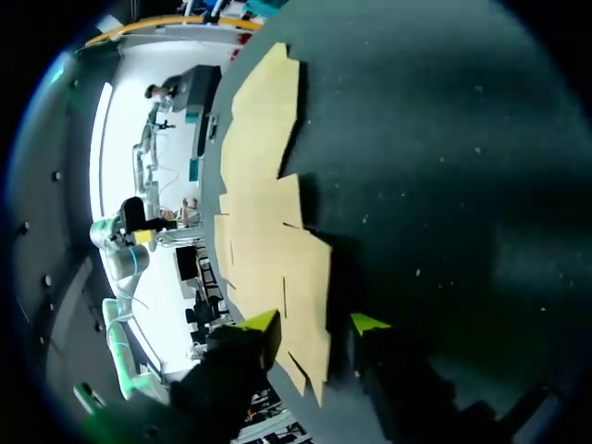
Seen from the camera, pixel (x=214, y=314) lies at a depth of 2363 millimeters.
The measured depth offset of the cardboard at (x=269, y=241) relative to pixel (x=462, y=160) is 128 millimeters.
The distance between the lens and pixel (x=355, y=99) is 89 millimeters.
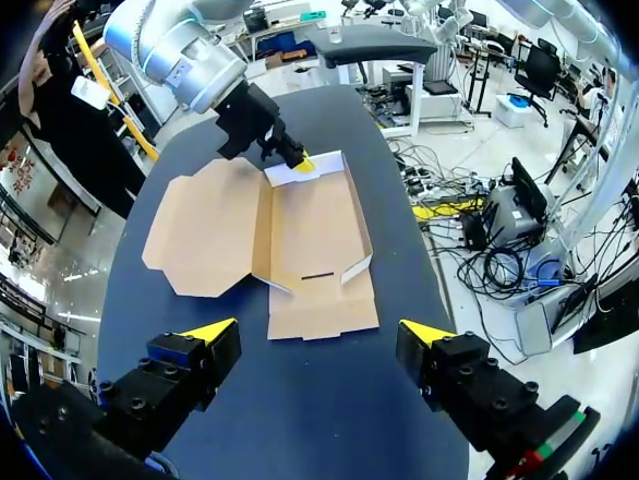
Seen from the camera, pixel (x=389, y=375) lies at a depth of 225 millimeters.
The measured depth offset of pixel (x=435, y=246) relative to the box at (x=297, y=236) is 649 millimeters.
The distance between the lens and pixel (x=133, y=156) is 2100 millimeters.
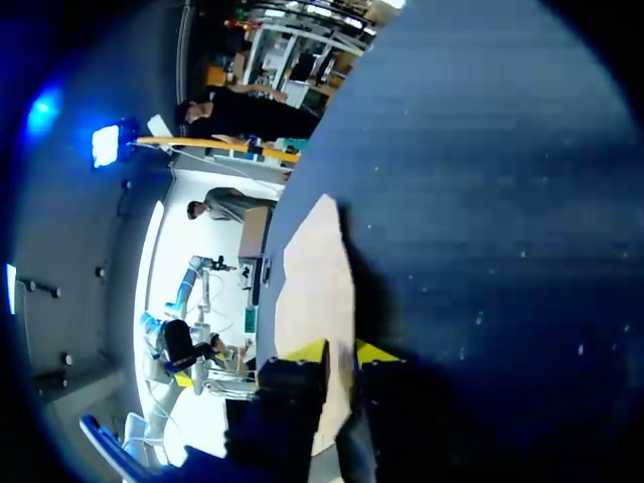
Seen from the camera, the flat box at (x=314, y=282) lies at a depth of 185 millimeters.
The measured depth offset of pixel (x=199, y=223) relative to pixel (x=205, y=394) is 617 millimeters.
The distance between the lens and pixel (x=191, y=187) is 2892 millimeters.
